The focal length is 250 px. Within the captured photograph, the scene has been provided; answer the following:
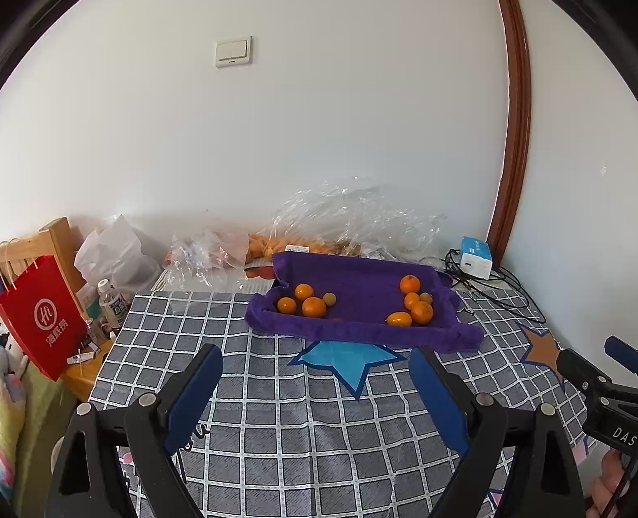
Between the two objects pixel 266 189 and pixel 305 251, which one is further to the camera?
pixel 266 189

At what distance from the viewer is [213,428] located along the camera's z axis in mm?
230

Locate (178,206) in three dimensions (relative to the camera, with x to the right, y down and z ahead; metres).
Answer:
(-0.381, -0.149, 0.604)

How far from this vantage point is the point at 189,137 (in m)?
0.530

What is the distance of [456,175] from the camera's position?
2.034 ft

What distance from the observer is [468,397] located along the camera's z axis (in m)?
0.067

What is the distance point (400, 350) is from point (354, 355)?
75 mm

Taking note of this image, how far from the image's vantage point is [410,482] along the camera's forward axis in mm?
181

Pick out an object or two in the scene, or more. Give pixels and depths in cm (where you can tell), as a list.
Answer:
- blue-white box [476, 257]: 55.6 cm
- red paper bag [40, 316]
- purple cloth tray [361, 333]: 37.0 cm
- bottle [112, 304]: 41.9 cm
- small greenish fruit [328, 299]: 44.2 cm

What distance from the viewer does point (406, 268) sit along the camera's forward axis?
53.0 centimetres

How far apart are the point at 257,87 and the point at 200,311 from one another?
519 millimetres

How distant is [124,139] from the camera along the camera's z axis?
49.4 centimetres

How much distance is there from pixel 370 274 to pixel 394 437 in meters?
0.351

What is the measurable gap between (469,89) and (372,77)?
29.4cm

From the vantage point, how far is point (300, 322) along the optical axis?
37.2cm

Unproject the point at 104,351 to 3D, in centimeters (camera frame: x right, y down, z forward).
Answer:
(-51.5, 20.9, 41.2)

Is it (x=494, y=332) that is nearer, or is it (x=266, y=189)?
(x=494, y=332)
